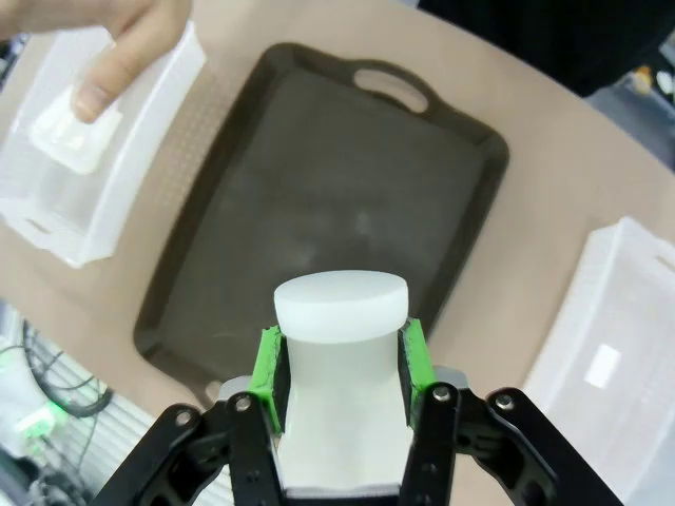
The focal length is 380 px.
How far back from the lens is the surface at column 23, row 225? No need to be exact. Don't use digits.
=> thirty-four centimetres
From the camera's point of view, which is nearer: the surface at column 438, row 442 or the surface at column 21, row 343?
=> the surface at column 438, row 442
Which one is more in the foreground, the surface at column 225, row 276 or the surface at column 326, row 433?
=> the surface at column 326, row 433
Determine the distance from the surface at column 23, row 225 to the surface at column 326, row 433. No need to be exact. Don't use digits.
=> forty-three centimetres
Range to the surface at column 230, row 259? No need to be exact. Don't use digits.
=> forty centimetres
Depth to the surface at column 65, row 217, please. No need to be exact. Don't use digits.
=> forty-one centimetres
